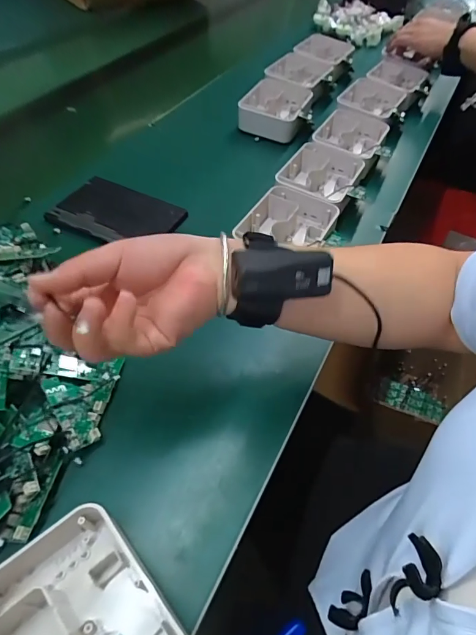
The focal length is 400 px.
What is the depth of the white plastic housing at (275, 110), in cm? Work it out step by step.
Edge pixels: (238, 101), (306, 122)
Actual span ≈ 12.4 cm
Span in pixels = sqrt((306 - 238)^2 + (122 - 101)^2) = 71 px
Distance = focal length * actual span / span in pixels = 400 * 12.4 / 71 = 69.9 cm
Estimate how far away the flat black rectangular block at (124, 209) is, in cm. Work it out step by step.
Edge pixels: (44, 216), (187, 212)
Actual span ≈ 18.7 cm
Span in pixels = sqrt((187 - 44)^2 + (216 - 212)^2) = 143 px
Distance = focal length * actual span / span in pixels = 400 * 18.7 / 143 = 52.3 cm
